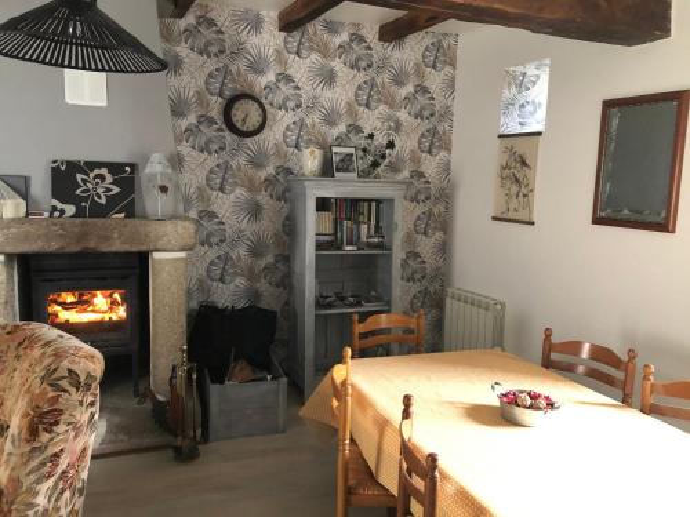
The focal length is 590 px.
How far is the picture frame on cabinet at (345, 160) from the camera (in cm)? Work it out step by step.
Opposite edges: (343, 146), (343, 178)
Actual size ≈ 21.8 cm
Apparent size = 178 - 146 = 32 px
Distance from the camera = focal length · actual size / apparent size = 590 · 21.8 / 32 = 401.9 cm
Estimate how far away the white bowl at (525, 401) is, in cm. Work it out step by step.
Opposite edges: (491, 390), (561, 406)
Actual size ≈ 22.7 cm
Apparent size = √((561 - 491)² + (406 - 390)²) = 72 px
Distance from the camera = focal length · actual size / apparent size = 590 · 22.7 / 72 = 186.0 cm
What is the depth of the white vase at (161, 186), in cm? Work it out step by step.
Opposite edges: (155, 152), (165, 219)
Actual size ≈ 37.5 cm
Apparent size = √((165 - 155)² + (219 - 152)²) = 68 px
Distance from the camera = focal length · actual size / apparent size = 590 · 37.5 / 68 = 325.4 cm
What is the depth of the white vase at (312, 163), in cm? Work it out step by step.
Opposite edges: (312, 146), (312, 177)
Actual size ≈ 19.4 cm
Apparent size = 177 - 146 = 31 px
Distance from the camera = focal length · actual size / apparent size = 590 · 19.4 / 31 = 369.2 cm
